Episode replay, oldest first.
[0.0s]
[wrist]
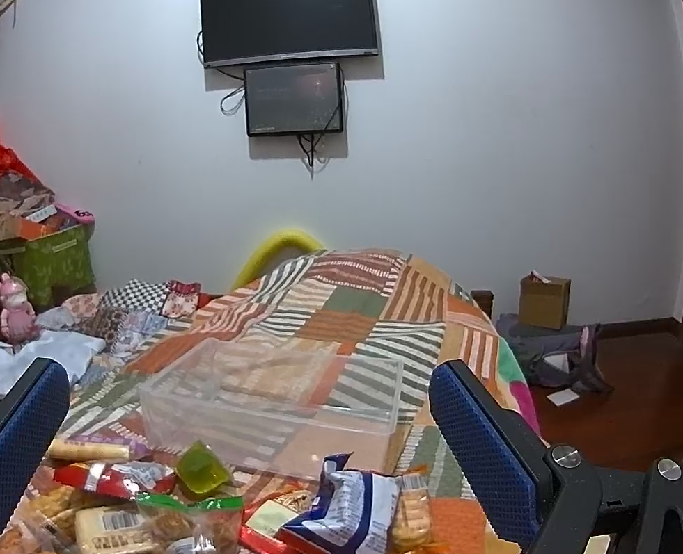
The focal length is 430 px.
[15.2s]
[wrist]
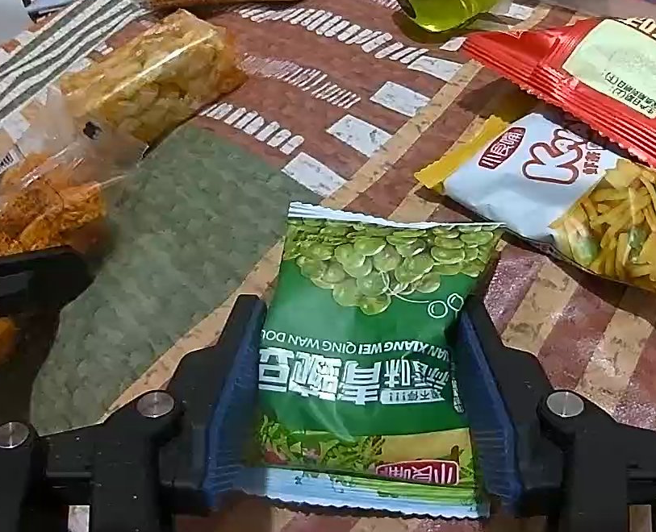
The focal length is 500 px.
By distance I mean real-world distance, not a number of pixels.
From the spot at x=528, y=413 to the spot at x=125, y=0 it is 1 ft.
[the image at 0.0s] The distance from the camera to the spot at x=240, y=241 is 6 ft.
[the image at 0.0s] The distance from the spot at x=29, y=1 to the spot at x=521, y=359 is 9 ft.
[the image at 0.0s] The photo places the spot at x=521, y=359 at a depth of 5 ft.
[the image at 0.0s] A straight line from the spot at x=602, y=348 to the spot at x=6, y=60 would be 11 ft long.
